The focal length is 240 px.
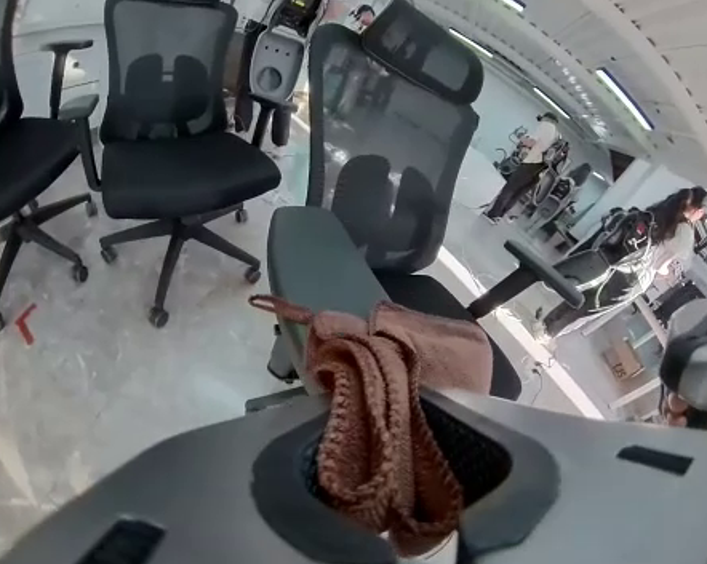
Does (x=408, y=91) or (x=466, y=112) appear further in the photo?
(x=466, y=112)

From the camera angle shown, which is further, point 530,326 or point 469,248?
point 469,248

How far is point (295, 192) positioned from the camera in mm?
1507

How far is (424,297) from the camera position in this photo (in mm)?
673

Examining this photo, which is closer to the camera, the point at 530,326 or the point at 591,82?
the point at 530,326

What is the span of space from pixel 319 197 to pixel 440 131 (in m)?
0.396

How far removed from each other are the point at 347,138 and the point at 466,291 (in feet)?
4.762

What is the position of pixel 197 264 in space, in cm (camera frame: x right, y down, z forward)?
(-65.8, -6.7, 96.1)

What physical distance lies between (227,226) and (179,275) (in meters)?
0.363

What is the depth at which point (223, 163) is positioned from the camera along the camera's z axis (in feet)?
2.244

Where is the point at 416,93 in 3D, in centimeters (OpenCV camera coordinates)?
(14.3, -47.7, 49.6)

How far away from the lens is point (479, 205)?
114.15 inches

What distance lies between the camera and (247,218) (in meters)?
1.237

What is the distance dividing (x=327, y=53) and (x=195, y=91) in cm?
72.0

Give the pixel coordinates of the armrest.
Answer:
[311, 266]

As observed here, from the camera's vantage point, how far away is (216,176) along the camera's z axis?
0.625 m

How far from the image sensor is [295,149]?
6.368ft

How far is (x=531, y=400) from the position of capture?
3.702 ft

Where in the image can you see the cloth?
[373,409]
